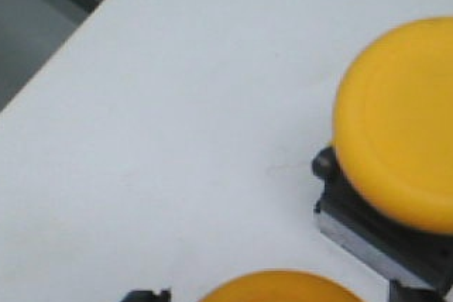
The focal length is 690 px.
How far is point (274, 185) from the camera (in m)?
0.190
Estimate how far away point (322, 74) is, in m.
0.200
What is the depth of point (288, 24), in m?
0.206
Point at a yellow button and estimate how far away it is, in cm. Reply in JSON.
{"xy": [452, 116], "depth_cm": 11.2}
